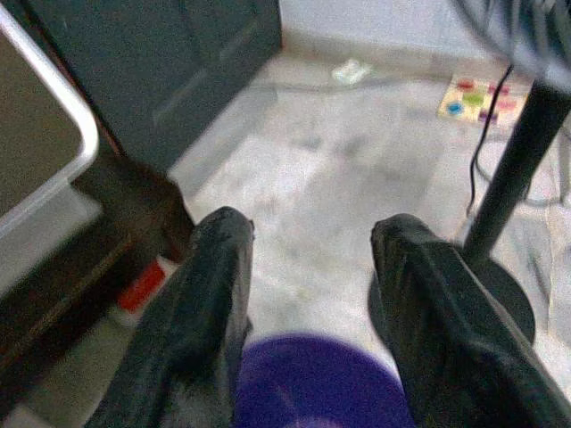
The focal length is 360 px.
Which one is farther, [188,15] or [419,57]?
[419,57]

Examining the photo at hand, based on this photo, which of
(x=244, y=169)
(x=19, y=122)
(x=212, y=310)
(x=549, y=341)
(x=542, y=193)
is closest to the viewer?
(x=212, y=310)

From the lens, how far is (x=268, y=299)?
2.494 feet

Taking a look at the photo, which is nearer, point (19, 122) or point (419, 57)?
point (19, 122)

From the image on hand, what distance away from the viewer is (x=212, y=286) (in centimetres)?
6.4

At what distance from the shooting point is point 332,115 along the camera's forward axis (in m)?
1.055

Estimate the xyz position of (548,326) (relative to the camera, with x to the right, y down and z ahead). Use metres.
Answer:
(0.473, 0.204, 0.652)

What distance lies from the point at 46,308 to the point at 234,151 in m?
0.760

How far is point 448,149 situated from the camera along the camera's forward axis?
2.999ft

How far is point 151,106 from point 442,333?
3.151ft

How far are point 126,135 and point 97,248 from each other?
1.960ft

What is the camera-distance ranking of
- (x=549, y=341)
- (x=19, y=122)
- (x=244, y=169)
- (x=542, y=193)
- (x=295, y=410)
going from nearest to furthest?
(x=19, y=122), (x=295, y=410), (x=549, y=341), (x=542, y=193), (x=244, y=169)

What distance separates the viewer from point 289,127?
3.459 feet

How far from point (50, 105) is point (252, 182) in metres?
0.699

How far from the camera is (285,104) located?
112.0 centimetres

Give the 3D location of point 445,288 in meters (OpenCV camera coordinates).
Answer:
(0.028, 0.013, 0.064)

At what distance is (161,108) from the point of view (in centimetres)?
93.6

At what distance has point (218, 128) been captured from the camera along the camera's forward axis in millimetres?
1097

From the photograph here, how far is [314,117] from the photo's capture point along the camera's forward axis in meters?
1.065

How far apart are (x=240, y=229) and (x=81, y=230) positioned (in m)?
0.340

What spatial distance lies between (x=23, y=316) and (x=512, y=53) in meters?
0.414

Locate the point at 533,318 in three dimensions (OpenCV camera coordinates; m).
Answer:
(0.442, 0.188, 0.645)

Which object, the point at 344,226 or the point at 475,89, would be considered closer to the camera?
the point at 344,226
